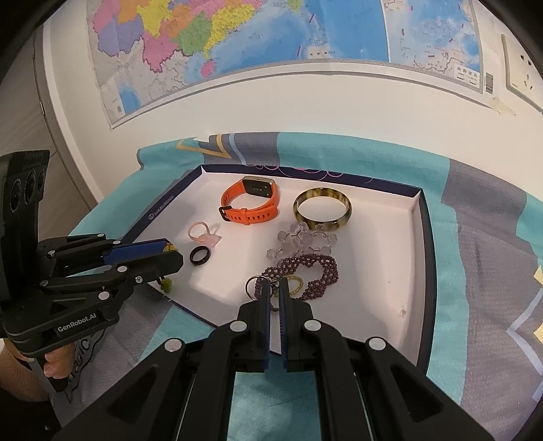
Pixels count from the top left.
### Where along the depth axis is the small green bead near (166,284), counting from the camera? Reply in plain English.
Seen from the camera, the small green bead near (166,284) lies at a depth of 17.0 centimeters.

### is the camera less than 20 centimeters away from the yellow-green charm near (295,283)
Yes

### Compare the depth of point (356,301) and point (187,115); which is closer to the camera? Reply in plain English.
Comparing point (356,301) and point (187,115), the smaller distance from the camera belongs to point (356,301).

